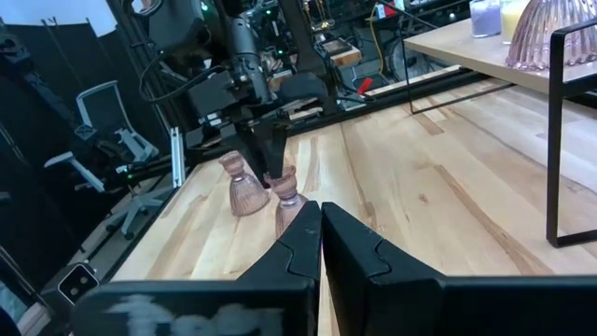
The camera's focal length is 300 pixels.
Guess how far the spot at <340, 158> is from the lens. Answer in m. 0.551 m
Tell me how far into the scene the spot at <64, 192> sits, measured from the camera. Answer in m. 2.222 m
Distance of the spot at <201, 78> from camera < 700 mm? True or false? True
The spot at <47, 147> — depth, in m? 2.137 m
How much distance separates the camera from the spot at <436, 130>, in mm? 527 mm
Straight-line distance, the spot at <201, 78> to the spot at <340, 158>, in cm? 30.9 cm
